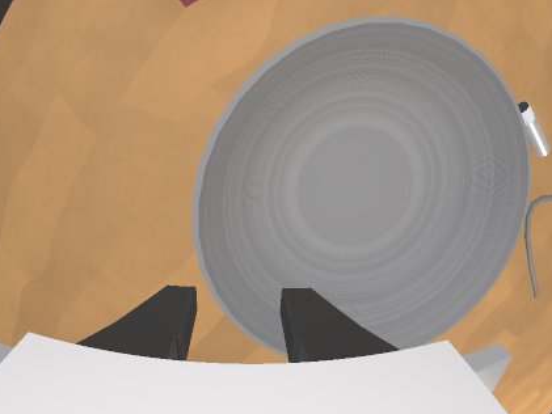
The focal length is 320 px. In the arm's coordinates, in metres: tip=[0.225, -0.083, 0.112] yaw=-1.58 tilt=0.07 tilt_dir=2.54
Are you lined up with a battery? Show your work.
Battery: pixel (534, 130)
Where the gripper would land: (246, 204)
Gap right in the picture: about 0.224 m
Gap up in the picture: about 0.053 m
Picture right, in the arm's axes = (cos(yaw), sin(yaw)) = (cos(-1.58), sin(-1.58)) = (-0.009, -1.000)
Picture up, in the arm's axes = (-sin(yaw), cos(yaw)) = (1.000, -0.009)
Move = gap right * picture right + gap up * picture up = 0.224 * (-0.009, -1.000) + 0.053 * (1.000, -0.009) = (0.051, -0.224) m
Goal = tip + move = (0.225, -0.083) + (0.051, -0.224) = (0.276, -0.307) m
Distance to move = sqrt(0.051^2 + (-0.224)^2) = 0.230 m
Lined up (within 0.02 m)? 0.230 >= 0.02, so no
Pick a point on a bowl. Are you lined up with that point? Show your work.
Bowl: pixel (363, 182)
Where the gripper would land: (246, 204)
Gap right in the picture: about 0.075 m
Gap up in the picture: about 0.008 m
Picture right, in the arm's axes = (cos(yaw), sin(yaw)) = (cos(-1.58), sin(-1.58)) = (-0.009, -1.000)
Picture up, in the arm's axes = (-sin(yaw), cos(yaw)) = (1.000, -0.009)
Move = gap right * picture right + gap up * picture up = 0.075 * (-0.009, -1.000) + 0.008 * (1.000, -0.009) = (0.007, -0.075) m
Goal = tip + move = (0.225, -0.083) + (0.007, -0.075) = (0.232, -0.158) m
Distance to move = sqrt(0.007^2 + (-0.075)^2) = 0.075 m
Lined up (within 0.02 m)? 0.075 >= 0.02, so no
